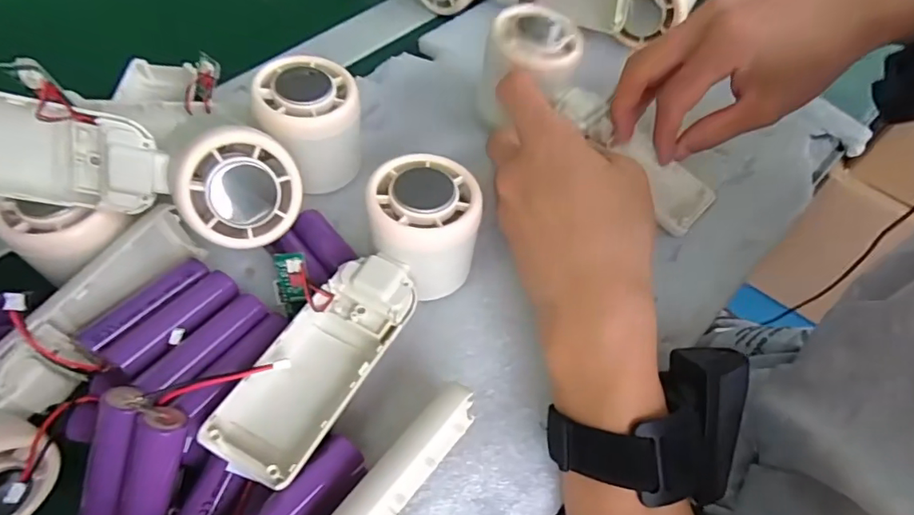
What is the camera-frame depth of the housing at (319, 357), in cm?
24.5
